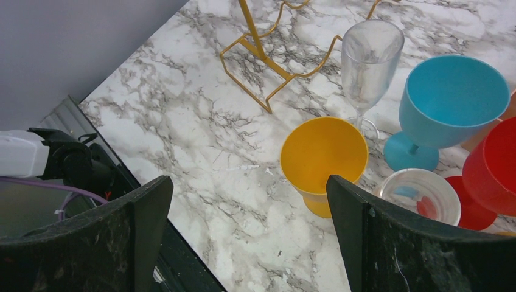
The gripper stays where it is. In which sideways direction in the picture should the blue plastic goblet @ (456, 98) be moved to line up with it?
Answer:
left
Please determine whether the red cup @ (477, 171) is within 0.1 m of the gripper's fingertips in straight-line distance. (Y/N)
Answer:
N.
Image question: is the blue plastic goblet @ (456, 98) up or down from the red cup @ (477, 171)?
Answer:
up
